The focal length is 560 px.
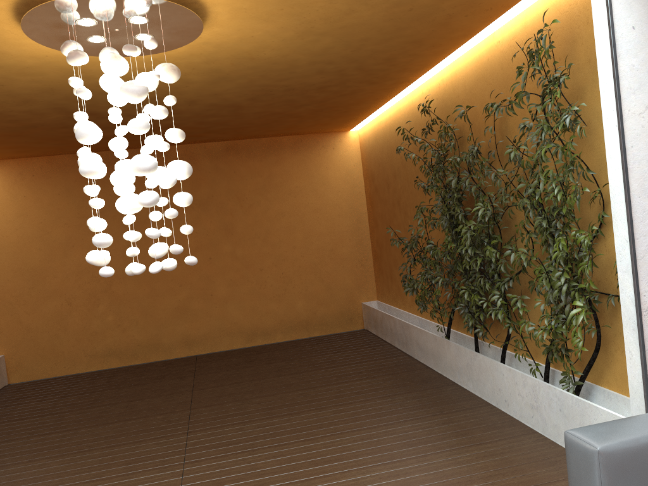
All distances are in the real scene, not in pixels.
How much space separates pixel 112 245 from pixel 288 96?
3622 millimetres

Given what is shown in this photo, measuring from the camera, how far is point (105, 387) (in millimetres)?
6709

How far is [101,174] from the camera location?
3051mm

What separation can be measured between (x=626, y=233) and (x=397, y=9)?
6.54 feet

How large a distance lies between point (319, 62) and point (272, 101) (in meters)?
1.32

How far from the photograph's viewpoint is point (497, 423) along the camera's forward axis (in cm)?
423

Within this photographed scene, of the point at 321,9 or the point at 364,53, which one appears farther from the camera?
the point at 364,53

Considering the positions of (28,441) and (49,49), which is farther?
(28,441)

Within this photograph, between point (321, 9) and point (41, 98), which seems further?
point (41, 98)

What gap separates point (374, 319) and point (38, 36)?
224 inches

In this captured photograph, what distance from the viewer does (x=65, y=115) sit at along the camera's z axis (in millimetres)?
5490

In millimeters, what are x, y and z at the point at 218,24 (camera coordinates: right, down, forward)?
(-674, -1395, 3592)

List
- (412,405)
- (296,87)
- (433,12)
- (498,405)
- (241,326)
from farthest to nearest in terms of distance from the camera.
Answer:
(241,326)
(296,87)
(412,405)
(498,405)
(433,12)

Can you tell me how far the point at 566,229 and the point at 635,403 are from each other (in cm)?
105

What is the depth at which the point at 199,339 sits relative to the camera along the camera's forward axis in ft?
26.4

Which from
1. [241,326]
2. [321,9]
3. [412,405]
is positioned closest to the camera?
[321,9]

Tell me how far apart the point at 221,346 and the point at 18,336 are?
8.88ft

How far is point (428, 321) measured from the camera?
6490mm

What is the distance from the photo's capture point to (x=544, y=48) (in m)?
3.05

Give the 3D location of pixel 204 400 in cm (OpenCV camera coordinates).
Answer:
(-122, 160, 572)

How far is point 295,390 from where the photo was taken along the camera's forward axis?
5706mm

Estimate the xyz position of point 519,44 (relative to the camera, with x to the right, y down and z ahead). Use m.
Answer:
(1.42, -1.44, 4.08)

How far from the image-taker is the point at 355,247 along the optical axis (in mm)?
8487
